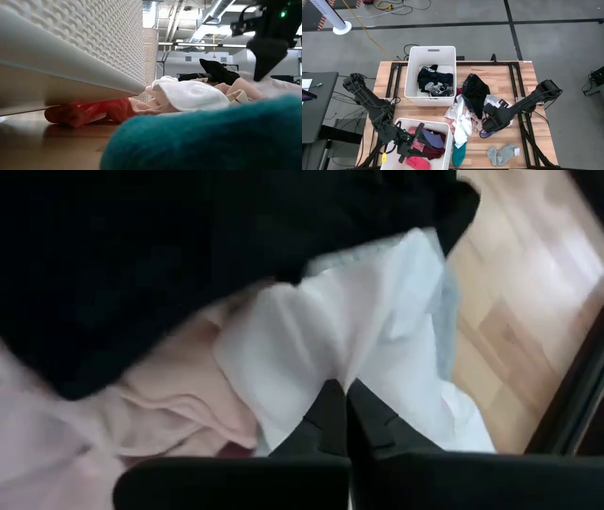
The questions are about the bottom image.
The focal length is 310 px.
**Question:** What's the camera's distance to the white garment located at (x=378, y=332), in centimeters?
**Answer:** 12.2 centimeters

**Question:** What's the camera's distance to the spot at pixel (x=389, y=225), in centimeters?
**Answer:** 15.6 centimeters

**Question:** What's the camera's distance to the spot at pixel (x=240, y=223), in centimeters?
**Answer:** 8.8 centimeters

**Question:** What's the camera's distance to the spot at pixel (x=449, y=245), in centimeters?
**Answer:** 20.4 centimeters

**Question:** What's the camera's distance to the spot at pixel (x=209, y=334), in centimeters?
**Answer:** 13.1 centimeters

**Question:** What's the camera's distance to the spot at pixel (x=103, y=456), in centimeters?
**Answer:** 12.7 centimeters

